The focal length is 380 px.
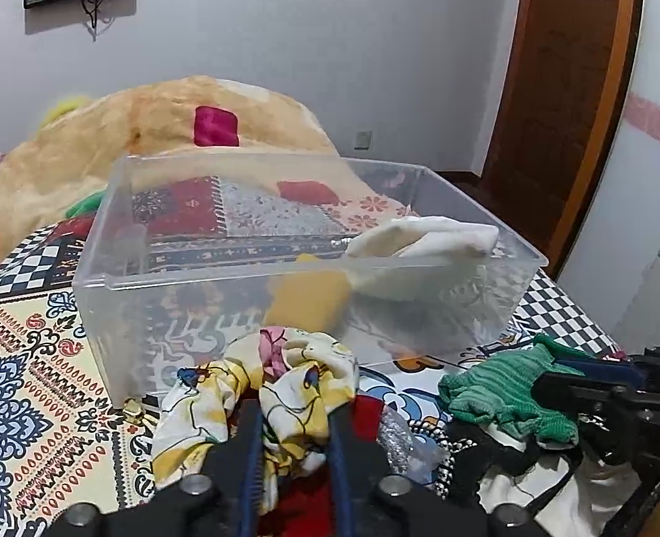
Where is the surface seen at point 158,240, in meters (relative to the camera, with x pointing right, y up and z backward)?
(-0.136, 0.025, -0.286)

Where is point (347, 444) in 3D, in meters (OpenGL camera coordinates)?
(0.005, -0.046, -0.093)

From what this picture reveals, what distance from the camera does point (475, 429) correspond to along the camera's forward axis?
0.164 m

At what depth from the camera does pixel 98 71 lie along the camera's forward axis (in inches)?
42.51

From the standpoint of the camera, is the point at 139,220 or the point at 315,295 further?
the point at 139,220

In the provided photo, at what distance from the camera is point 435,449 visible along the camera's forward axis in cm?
14.1

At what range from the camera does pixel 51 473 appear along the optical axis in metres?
0.120

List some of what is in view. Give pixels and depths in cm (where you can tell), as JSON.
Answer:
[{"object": "green knitted glove", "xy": [503, 387], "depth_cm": 17.6}, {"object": "yellow floral cloth", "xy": [291, 368]}, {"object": "white cloth", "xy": [422, 243], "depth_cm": 19.9}, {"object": "clear plastic bin", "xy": [173, 281]}, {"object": "wooden door", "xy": [572, 68], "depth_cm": 146.4}]

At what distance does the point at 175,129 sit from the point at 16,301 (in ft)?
1.591

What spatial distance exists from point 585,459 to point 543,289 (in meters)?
0.223

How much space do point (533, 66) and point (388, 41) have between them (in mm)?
843

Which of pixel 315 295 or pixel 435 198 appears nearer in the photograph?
pixel 315 295

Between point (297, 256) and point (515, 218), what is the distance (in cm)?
205.7

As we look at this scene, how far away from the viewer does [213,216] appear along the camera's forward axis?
0.294m

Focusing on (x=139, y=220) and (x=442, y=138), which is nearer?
(x=139, y=220)

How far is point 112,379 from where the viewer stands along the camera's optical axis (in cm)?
15.2

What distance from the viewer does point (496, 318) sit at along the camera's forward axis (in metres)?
0.235

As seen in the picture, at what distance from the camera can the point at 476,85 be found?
6.317 ft
